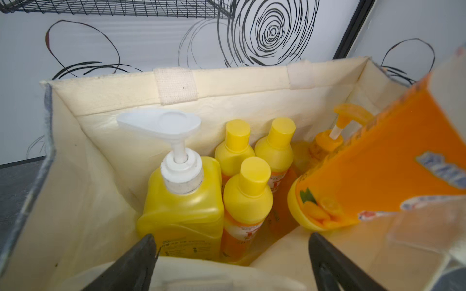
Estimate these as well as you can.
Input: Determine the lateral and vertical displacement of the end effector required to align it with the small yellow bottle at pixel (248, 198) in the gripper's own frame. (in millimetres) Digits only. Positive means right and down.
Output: (16, 24)
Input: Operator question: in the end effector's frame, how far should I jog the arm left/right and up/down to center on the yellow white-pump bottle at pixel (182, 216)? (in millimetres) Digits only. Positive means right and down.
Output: (-43, 26)
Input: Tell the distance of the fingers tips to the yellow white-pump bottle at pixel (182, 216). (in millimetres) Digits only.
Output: 64
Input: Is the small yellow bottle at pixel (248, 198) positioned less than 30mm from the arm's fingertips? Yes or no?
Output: No
